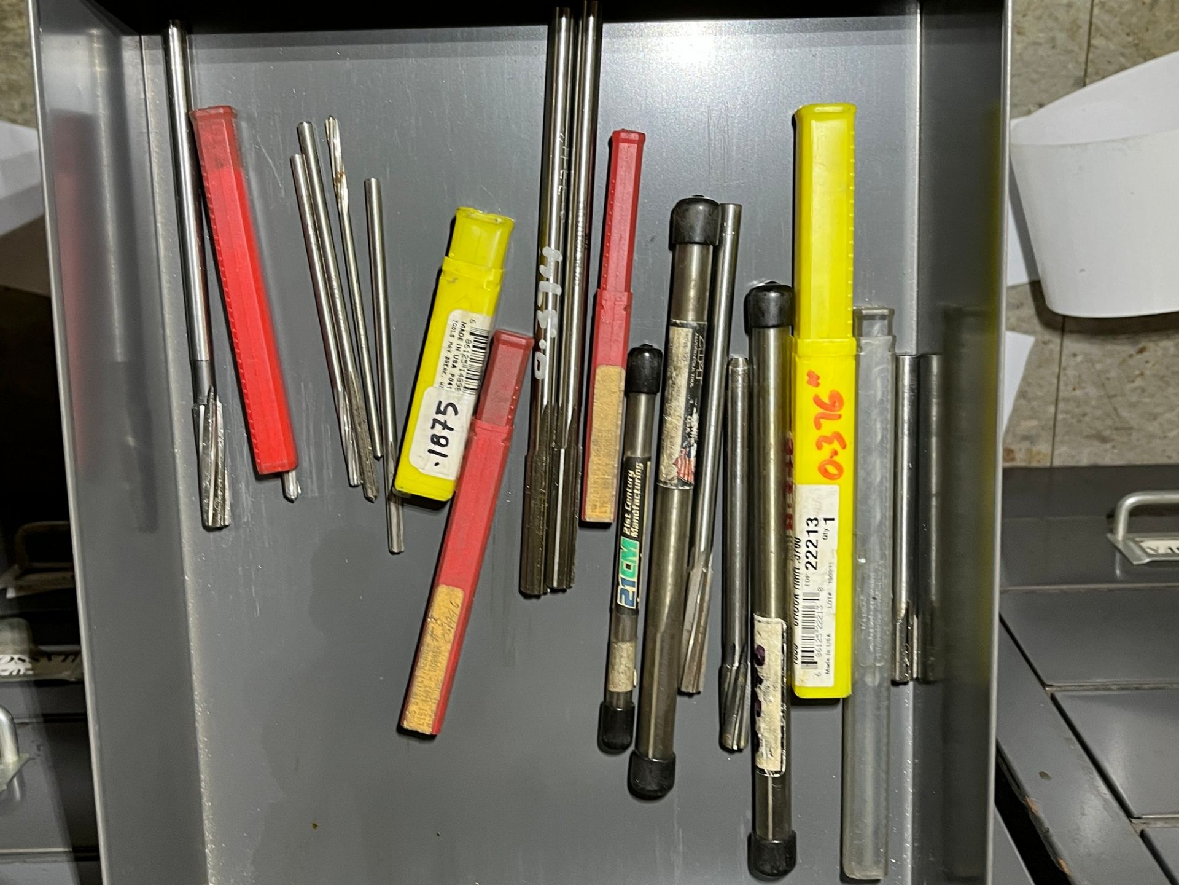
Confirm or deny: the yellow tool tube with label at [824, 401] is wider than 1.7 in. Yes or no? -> no
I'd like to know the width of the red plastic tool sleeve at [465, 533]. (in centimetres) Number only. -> 1.4
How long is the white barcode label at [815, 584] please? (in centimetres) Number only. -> 6.5
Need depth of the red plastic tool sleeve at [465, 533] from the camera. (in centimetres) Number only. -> 54.1
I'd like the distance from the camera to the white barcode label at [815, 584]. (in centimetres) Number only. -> 52.4
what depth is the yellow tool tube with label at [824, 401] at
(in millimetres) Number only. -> 513
